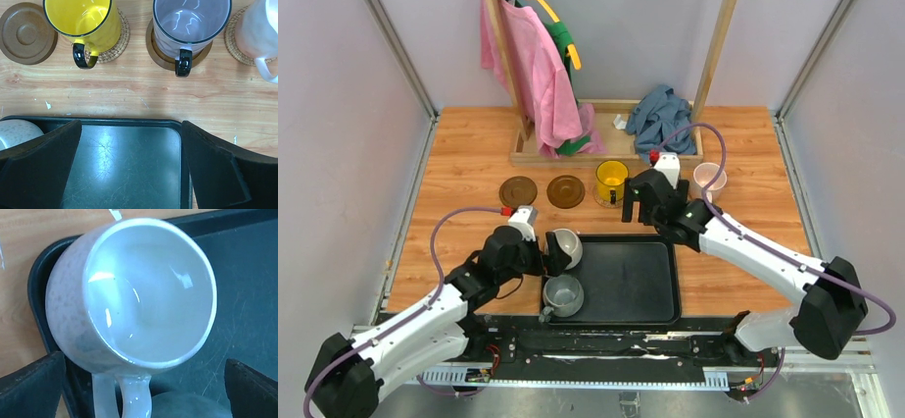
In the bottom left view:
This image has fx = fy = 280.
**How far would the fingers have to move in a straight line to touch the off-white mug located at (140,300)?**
About 2.9 inches

